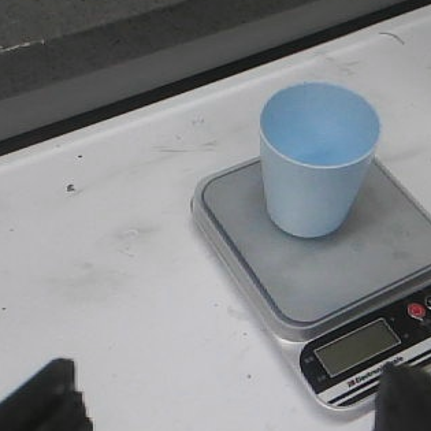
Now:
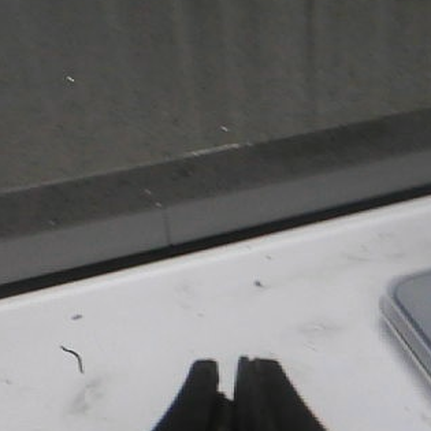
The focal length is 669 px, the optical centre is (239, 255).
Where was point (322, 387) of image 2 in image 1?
[138, 294]
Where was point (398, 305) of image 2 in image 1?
[205, 209]
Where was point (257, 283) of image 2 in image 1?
[70, 187]
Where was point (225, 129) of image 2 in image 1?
[13, 22]
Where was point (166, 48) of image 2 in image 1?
out of view
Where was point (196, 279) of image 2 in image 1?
[5, 188]
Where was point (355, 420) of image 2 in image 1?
[169, 323]
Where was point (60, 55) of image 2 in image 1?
out of view
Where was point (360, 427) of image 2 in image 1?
[174, 329]
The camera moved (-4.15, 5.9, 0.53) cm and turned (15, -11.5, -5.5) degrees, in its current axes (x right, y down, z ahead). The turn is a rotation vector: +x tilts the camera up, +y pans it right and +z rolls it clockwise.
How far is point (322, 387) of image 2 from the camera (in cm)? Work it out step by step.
In image 1: (138, 294)
Lens distortion: small
Corrected for the turn = (138, 294) rotated by (-15, 11.5, 5.5) degrees = (260, 472)
Disparity in y = 472 − 387 = 85 px
Pixels from centre = 472 − 255 = 217 px
Depth = (focal length × move down − pixels from centre × move ahead) / disparity = (669 × 5.9 − 217 × 0.53) / 85 = (3947.1 − 115.01) / 85 = 3832.09 / 85 = 45.1 cm
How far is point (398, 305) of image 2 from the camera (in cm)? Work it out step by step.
In image 1: (205, 209)
Lens distortion: small
Corrected for the turn = (205, 209) rotated by (-15, 11.5, 5.5) degrees = (337, 390)
Disparity in y = 390 − 305 = 85 px
Pixels from centre = 390 − 255 = 135 px
Depth = (focal length × move down − pixels from centre × move ahead) / disparity = (669 × 5.9 − 135 × 0.53) / 85 = (3947.1 − 71.55) / 85 = 3875.55 / 85 = 45.6 cm
